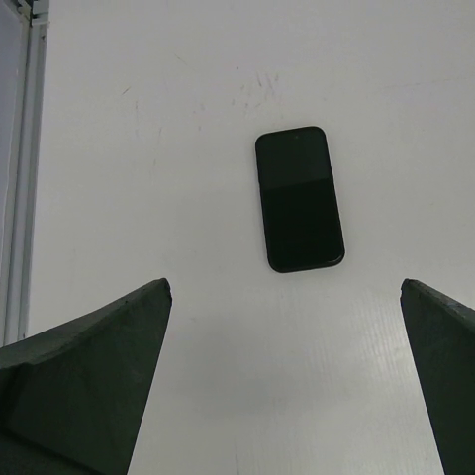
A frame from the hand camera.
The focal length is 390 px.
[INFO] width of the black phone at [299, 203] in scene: 7.5 centimetres
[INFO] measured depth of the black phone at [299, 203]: 39.1 centimetres
